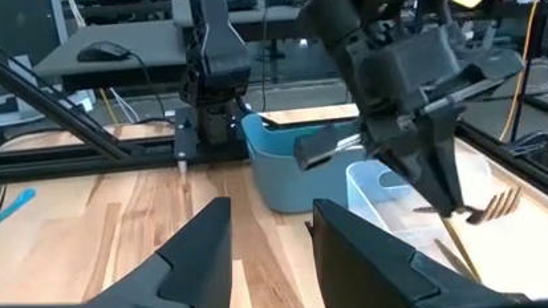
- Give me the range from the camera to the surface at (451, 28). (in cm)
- About 30.0 cm
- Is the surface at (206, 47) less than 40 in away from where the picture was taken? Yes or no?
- Yes
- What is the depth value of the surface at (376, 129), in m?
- About 0.323 m
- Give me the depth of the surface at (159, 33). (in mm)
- About 1181 mm
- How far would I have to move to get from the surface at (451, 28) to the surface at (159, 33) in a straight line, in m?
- About 1.018 m
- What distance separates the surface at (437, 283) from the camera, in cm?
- About 6.6 cm
